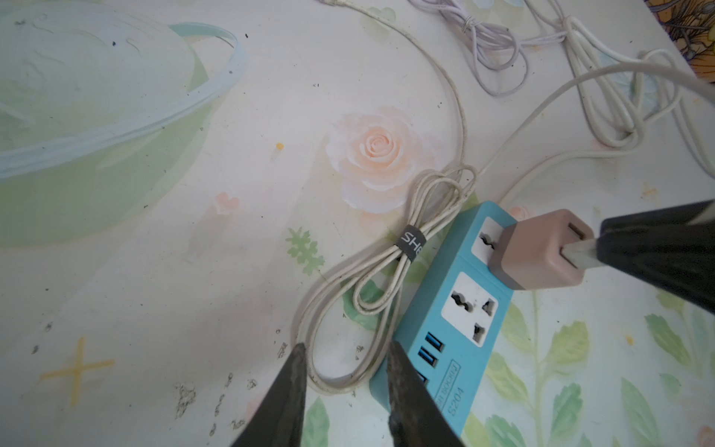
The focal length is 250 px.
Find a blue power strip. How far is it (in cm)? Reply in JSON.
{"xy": [457, 317], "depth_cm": 16.5}
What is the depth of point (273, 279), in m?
0.18
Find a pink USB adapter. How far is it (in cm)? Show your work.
Location: (538, 255)
Opposite edges: (538, 216), (544, 288)
Apparent span = √((544 − 538)² + (288 − 216)²) = 72 px
True span ≈ 4.3 cm
Distance = focal length × true span / apparent span = 250 × 4.3 / 72 = 14.9 cm
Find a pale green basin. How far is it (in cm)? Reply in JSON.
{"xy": [97, 116], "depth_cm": 18.3}
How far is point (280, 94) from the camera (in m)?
0.22
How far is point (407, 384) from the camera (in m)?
0.07
